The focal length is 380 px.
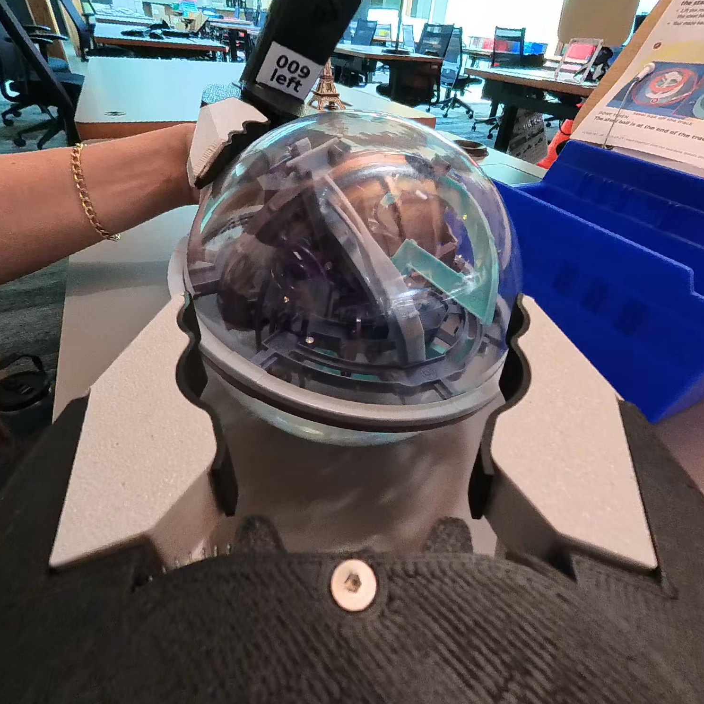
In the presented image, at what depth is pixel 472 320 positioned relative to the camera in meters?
0.126

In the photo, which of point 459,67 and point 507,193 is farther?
point 459,67

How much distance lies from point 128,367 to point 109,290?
0.254 m

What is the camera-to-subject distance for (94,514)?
2.51 inches

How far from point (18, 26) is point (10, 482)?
4.727 feet

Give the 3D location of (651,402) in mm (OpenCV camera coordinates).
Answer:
(175, 27, 226)

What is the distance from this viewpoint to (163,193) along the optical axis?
0.295 meters

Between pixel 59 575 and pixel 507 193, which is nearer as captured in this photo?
pixel 59 575

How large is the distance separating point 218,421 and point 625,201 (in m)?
0.460

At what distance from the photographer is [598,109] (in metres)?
0.402

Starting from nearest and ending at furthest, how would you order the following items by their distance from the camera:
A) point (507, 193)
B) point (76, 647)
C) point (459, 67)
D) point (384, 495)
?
point (76, 647) → point (384, 495) → point (507, 193) → point (459, 67)

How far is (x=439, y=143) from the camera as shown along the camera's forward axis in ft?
0.443

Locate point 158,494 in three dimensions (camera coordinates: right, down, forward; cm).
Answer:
(-3.3, 2.3, 6.7)

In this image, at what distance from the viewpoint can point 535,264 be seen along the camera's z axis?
10.45 inches

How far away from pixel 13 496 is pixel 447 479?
17.9 cm

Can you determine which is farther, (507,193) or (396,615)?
(507,193)

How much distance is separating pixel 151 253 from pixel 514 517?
0.369 meters

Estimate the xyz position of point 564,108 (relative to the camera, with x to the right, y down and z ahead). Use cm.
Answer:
(102.3, -118.6, 172.7)

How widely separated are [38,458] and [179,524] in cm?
3.1

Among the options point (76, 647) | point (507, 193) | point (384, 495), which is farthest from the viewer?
point (507, 193)

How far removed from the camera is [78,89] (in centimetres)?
246.8

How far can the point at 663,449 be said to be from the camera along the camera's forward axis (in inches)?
2.92

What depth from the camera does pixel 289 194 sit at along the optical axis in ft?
0.402
